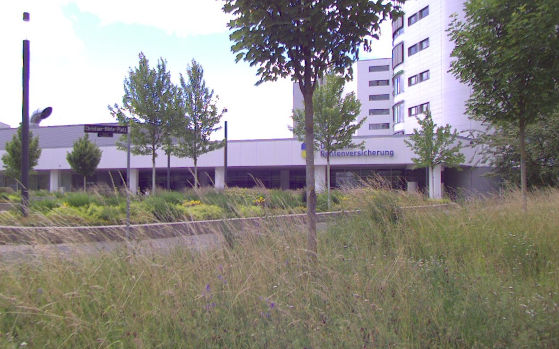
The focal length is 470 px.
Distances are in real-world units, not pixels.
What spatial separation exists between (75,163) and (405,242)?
3847cm

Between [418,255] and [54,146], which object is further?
[54,146]

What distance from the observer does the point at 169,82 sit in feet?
64.3

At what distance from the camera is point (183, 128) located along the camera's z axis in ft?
75.2

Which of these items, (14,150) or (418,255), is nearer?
(418,255)

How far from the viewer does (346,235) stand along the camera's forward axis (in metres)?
8.77

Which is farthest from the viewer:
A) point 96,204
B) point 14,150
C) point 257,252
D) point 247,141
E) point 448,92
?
point 448,92

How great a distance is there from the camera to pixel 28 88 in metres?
12.9

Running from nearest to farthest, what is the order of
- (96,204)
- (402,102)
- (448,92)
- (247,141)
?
(96,204)
(247,141)
(448,92)
(402,102)

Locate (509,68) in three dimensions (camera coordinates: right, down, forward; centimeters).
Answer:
(535, -240, 1187)

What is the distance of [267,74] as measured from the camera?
6.23m

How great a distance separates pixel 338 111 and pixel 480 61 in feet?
29.7

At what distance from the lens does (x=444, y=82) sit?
4915 centimetres

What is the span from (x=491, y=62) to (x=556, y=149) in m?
8.60

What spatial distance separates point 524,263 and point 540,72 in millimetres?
6700

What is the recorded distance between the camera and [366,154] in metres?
42.8

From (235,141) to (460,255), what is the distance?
38879mm

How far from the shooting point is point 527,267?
268 inches

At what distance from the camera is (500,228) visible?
25.6 ft

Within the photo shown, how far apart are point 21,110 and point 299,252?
10.3m

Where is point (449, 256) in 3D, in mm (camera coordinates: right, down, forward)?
(2158, 1016, 6352)

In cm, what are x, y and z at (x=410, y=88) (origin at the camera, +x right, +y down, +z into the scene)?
(1426, -920, 5454)

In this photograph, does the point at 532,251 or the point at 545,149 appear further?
the point at 545,149
